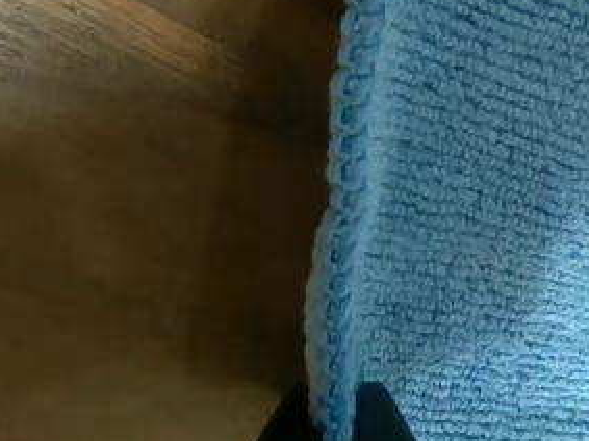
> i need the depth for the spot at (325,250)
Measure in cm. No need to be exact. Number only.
8
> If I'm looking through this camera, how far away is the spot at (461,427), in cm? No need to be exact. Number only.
10
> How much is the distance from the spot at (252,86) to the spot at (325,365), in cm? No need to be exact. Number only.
4
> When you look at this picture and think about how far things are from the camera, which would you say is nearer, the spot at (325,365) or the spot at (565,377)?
spot at (325,365)
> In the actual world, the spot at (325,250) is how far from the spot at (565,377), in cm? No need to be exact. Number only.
5
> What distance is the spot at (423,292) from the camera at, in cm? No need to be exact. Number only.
9
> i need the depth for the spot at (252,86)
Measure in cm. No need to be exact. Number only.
8
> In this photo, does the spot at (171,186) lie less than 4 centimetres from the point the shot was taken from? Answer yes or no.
no
